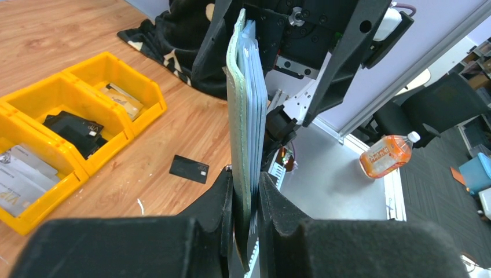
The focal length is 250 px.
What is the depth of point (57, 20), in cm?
65.9
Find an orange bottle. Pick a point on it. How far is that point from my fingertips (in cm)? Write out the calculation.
Where the fingertips would meet: at (248, 172), depth ≈ 14.9 cm
Orange bottle: at (387, 154), depth ≈ 80.3 cm
Ahead = object depth − fingertip depth = 80.3 − 14.9 = 65.4 cm
Right of the fingertips ≈ 44.6 cm
Down from the fingertips ≈ 2.5 cm
Distance = √(ahead² + right² + down²) = √(65.4² + 44.6² + 2.5²) = 79.2 cm
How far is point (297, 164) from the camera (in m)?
0.757
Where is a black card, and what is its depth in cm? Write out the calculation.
Position in the image: (186, 168)
Opposite edges: (172, 163), (207, 175)
Span in the image = √((207 − 172)² + (175 − 163)²) = 37 px
True span ≈ 8.4 cm
Depth = focal length × true span ÷ span in the image = 250 × 8.4 ÷ 37 = 56.8 cm
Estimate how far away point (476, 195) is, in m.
3.216
